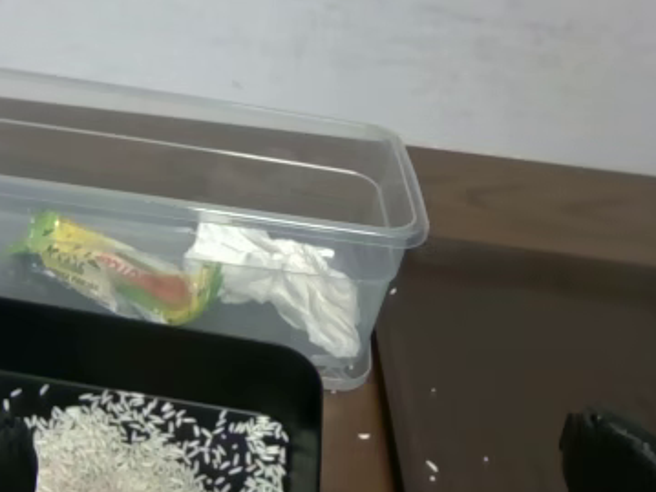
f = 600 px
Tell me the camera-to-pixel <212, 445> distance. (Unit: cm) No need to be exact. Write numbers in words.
Twenty-eight centimetres
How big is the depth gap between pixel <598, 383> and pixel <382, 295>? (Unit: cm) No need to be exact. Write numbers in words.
Eight centimetres
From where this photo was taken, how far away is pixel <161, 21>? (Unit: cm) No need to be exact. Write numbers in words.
Fifty-four centimetres
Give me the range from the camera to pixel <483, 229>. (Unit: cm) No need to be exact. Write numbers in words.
Fifty-two centimetres
